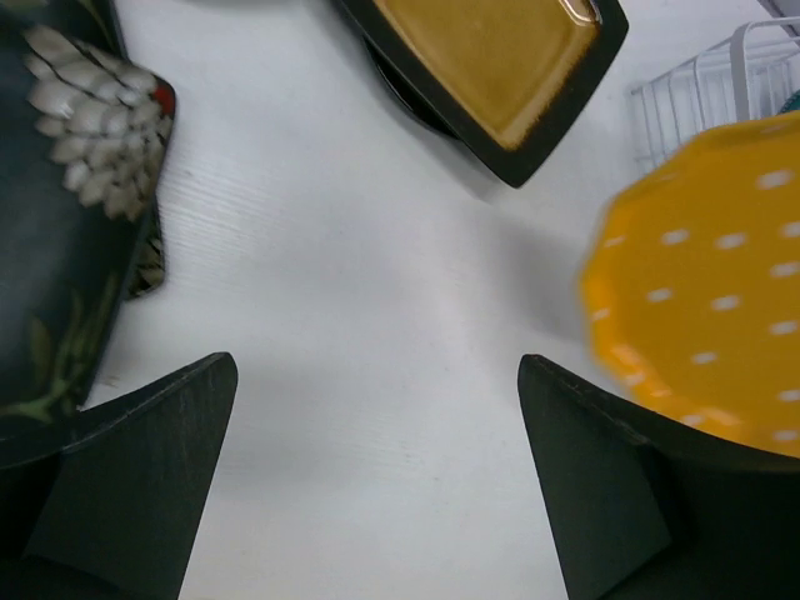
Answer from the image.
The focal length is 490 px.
### Distance from the end of the fingers to the yellow plate at x=713, y=288, please.
roughly 20.7 cm

### Find: distance between gripper tips and the dark floral plate at x=63, y=213.
roughly 19.2 cm

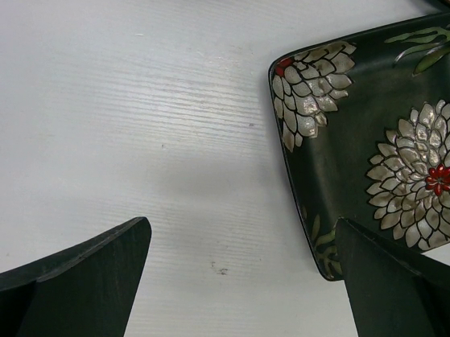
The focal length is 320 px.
### Distance from the end of the fingers to the flat floral plate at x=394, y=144, please.
roughly 19.0 cm

